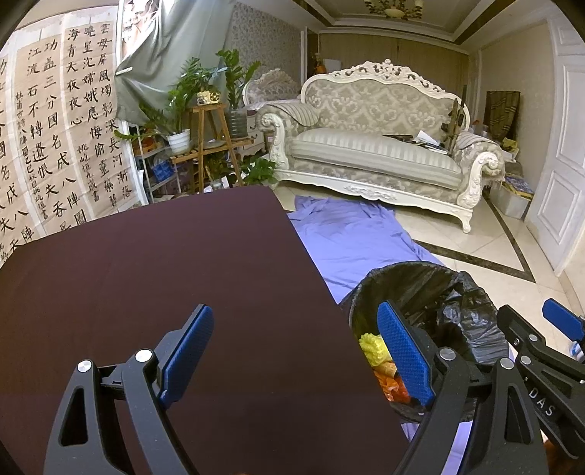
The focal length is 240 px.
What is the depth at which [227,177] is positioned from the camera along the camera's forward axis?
164.3cm

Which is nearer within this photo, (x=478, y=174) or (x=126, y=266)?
(x=126, y=266)

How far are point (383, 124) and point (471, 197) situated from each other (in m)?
1.00

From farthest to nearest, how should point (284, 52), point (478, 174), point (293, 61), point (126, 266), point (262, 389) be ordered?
point (293, 61), point (284, 52), point (478, 174), point (126, 266), point (262, 389)

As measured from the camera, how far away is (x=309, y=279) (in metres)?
0.25

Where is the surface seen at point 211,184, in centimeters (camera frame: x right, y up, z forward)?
(-55.4, 36.2, 152.2)

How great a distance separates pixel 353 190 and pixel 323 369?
1601mm

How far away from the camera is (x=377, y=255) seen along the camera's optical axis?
1.22 m

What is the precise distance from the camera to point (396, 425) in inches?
4.72

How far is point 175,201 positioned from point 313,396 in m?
0.41

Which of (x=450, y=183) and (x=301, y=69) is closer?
(x=450, y=183)

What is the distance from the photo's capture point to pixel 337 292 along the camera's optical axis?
102.3 centimetres

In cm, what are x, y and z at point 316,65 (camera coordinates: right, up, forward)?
(49.8, 370.7, 408.5)

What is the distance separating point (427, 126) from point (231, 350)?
2.19 meters

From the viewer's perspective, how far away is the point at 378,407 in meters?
0.13

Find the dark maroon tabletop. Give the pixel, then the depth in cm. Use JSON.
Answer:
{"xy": [138, 263], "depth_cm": 27.1}

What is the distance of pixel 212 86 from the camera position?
1200 millimetres

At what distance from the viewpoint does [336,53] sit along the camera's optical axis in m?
3.90
